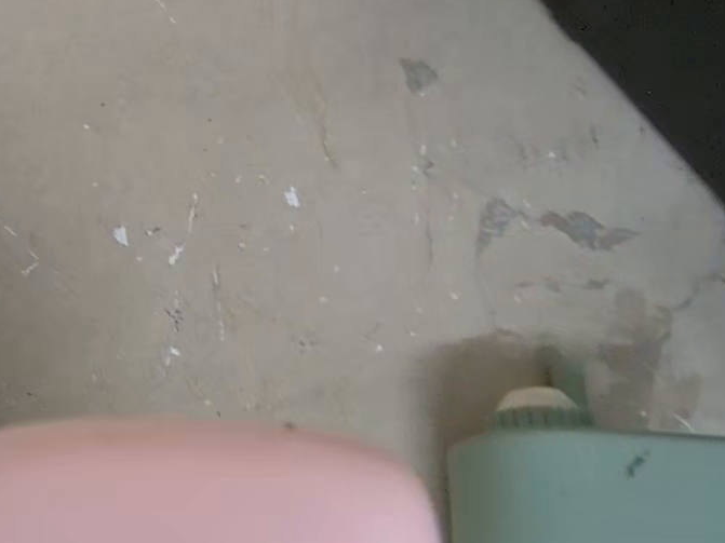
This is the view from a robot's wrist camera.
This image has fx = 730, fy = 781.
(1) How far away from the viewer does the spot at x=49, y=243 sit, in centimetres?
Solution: 25.5cm
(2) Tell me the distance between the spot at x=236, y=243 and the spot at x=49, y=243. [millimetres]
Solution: 72mm
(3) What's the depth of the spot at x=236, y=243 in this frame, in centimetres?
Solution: 28.3cm
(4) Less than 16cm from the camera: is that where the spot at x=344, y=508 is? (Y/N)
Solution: Y
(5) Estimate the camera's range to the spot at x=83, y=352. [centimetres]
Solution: 24.6cm
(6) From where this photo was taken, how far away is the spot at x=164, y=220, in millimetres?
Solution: 276mm
